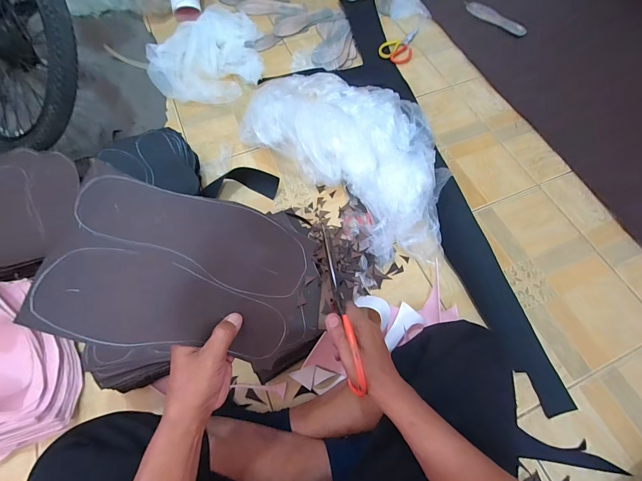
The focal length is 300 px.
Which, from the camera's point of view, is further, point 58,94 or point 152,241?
point 58,94

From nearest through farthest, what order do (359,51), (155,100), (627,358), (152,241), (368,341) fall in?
1. (152,241)
2. (368,341)
3. (627,358)
4. (155,100)
5. (359,51)

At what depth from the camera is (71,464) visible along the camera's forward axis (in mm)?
350

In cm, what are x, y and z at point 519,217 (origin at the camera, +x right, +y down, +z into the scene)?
(47.8, -5.5, 73.0)

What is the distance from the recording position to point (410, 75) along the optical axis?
0.961 m

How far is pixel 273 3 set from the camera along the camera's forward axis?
1106 millimetres

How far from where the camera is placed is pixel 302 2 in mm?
1112

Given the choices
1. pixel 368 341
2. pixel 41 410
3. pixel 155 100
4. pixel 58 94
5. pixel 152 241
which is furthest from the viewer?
pixel 155 100

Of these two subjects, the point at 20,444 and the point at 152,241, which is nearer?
the point at 152,241

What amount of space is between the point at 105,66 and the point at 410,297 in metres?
1.119

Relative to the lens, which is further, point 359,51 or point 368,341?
point 359,51

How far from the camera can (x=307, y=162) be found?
29.61 inches

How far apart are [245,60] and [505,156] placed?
0.820 metres

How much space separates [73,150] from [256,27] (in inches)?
26.59

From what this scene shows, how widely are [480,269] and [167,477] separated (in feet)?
2.111

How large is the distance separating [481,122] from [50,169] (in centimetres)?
110.0

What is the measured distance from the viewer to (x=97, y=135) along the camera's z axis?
0.807 m

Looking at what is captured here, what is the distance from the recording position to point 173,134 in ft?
2.407

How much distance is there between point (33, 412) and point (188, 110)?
2.551ft

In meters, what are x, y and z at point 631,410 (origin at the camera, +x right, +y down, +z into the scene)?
(0.567, 0.312, 0.554)

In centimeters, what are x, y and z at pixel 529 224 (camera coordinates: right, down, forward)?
(49.9, -3.7, 72.6)

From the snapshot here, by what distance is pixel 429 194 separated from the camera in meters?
0.694

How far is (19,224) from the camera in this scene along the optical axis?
616 millimetres
